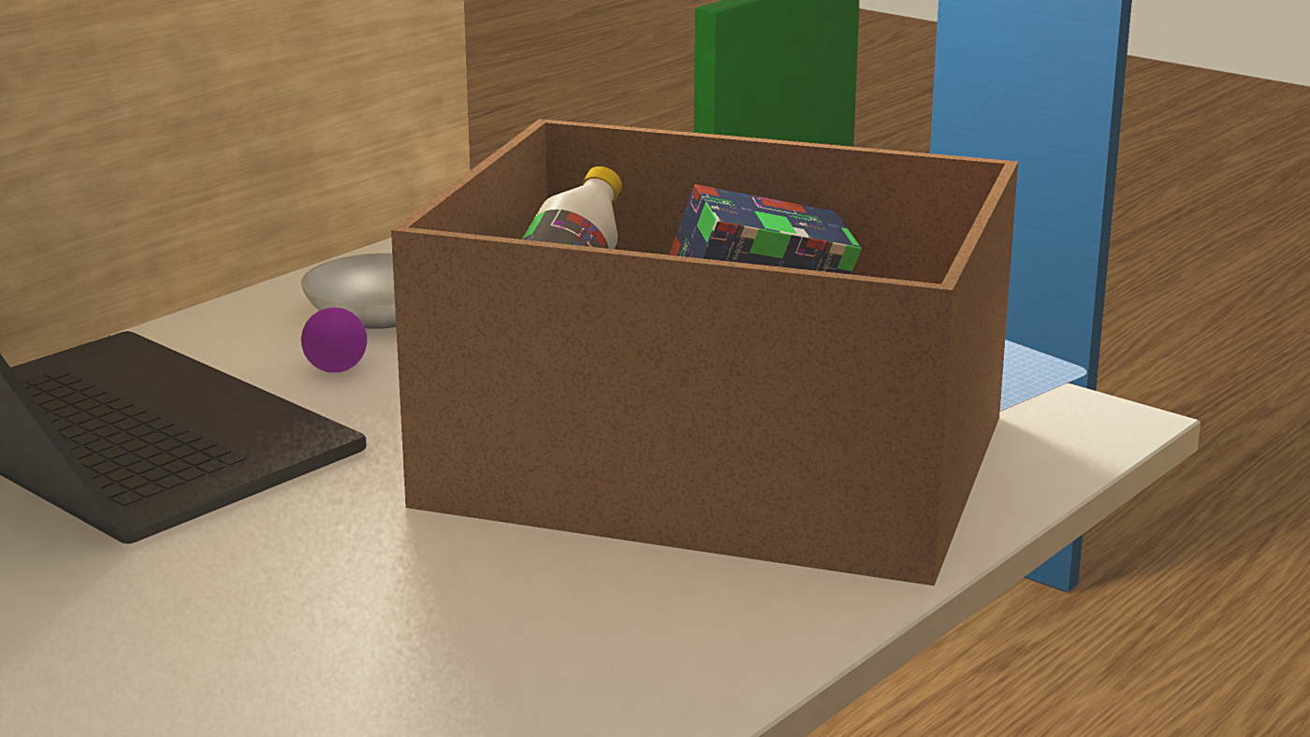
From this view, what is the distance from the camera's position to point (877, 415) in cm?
138.3

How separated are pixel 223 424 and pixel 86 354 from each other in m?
0.209

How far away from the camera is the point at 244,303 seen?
6.312ft

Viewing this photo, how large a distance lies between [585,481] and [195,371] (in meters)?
0.442

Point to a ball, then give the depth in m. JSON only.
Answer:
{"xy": [334, 339], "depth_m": 1.735}

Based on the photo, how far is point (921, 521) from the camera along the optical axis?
1.403 metres

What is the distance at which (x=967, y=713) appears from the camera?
2.907 metres

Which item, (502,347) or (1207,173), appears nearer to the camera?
(502,347)

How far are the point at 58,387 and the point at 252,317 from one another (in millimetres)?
231

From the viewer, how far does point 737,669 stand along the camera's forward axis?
131.7 cm

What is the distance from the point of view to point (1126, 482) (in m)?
1.591

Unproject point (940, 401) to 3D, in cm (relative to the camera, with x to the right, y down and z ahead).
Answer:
(19.1, 2.2, 136.5)

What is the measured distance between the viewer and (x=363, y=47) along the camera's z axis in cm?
200.3

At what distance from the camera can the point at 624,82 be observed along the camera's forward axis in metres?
6.107

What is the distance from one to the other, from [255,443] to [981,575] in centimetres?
57.7

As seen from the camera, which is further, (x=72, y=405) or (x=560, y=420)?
(x=72, y=405)

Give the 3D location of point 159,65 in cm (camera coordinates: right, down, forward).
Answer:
(-44.2, -27.1, 181.8)

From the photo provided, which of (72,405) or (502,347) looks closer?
(502,347)
